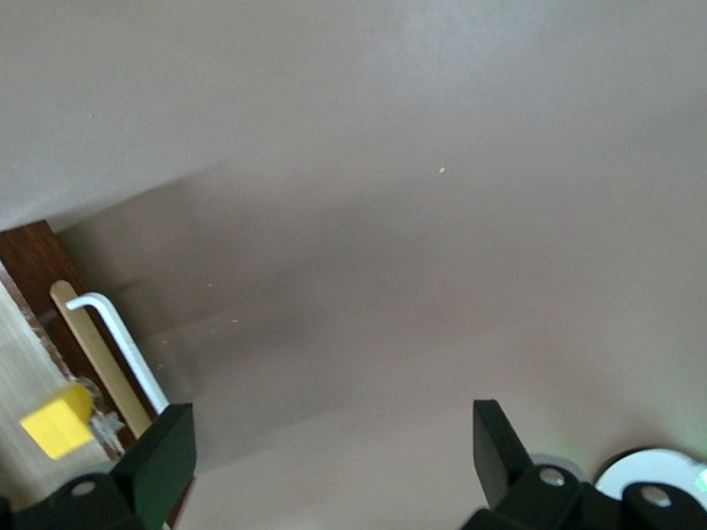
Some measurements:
After a horizontal flip of this frame, like a selfie preview, where would the handle at (96,300) appear: right or left?
(1) right (2) left
Answer: (1)
If horizontal pixel positions are counted from the image's left edge, is the handle at (96,300)'s value larger or smaller than the gripper's?
(1) smaller (2) larger
Answer: (1)
